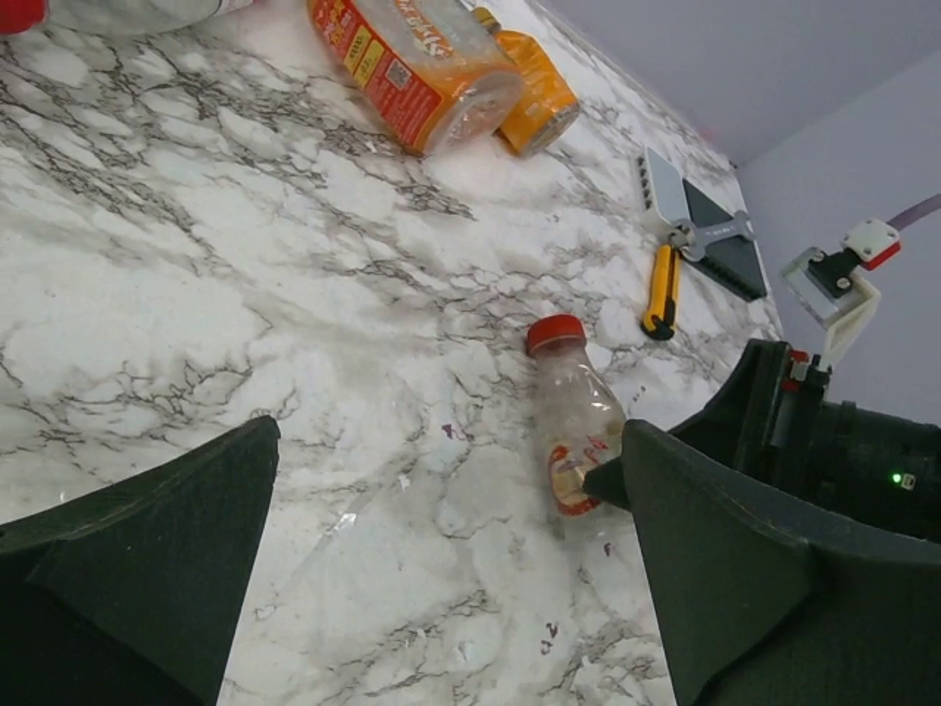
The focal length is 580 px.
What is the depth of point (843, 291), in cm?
29.1
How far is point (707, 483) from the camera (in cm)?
10.0
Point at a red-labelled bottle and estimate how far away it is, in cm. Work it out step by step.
Position in the image: (580, 415)
Edges: (537, 419), (621, 408)
Span in pixels = √((621 − 537)² + (419 − 408)²) = 85 px
True span ≈ 5.6 cm
Depth = focal length × true span ÷ span in pixels = 580 × 5.6 ÷ 85 = 38.2 cm
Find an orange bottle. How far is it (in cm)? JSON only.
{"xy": [547, 109], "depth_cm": 45.6}
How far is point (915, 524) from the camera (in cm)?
25.7
